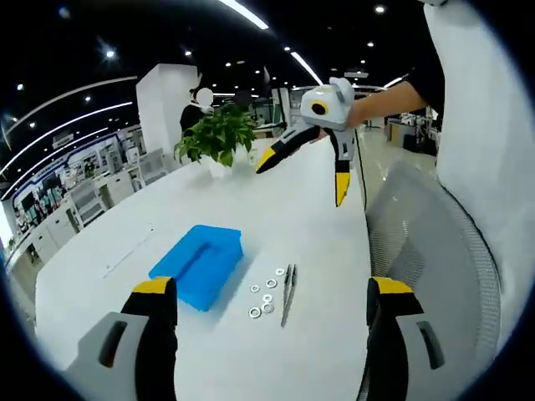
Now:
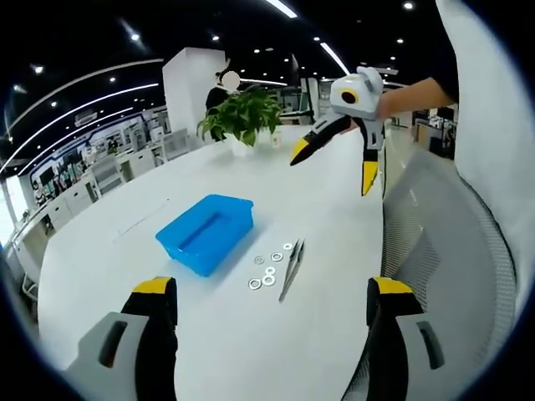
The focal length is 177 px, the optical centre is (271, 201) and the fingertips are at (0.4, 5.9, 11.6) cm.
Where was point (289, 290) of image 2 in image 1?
[289, 315]
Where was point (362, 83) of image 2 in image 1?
[333, 95]
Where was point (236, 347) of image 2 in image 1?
[244, 373]
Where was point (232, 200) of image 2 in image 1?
[220, 231]
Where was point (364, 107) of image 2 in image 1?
[334, 118]
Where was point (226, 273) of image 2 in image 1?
[225, 306]
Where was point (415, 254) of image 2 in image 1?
[400, 261]
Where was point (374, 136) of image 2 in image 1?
[344, 146]
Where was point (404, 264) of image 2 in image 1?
[391, 272]
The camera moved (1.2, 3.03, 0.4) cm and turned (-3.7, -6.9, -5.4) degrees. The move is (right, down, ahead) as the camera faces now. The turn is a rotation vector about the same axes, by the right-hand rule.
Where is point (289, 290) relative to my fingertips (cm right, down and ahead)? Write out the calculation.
Match in image 1: (289, 315)
Lens distortion: too large to triangulate
Depth by eye: about 22.0 cm
Right of the camera: about 2.6 cm
Down from the camera: about 12.2 cm
From the fingertips = (right, down, depth) - fingertips = (2.6, 12.2, 22.0) - (0.4, 5.9, 11.6) = (2.2, 6.3, 10.4) cm
Is that point where the fingertips would close? no
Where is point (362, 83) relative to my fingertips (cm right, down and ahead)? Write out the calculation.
Match in image 1: (333, 95)
Lens distortion: too large to triangulate
Depth by eye: about 18.6 cm
Right of the camera: about 13.0 cm
Down from the camera: about -16.8 cm
From the fingertips = (right, down, depth) - fingertips = (13.0, -16.8, 18.6) - (0.4, 5.9, 11.6) = (12.6, -22.7, 7.0) cm
Is that point where the fingertips would close? no
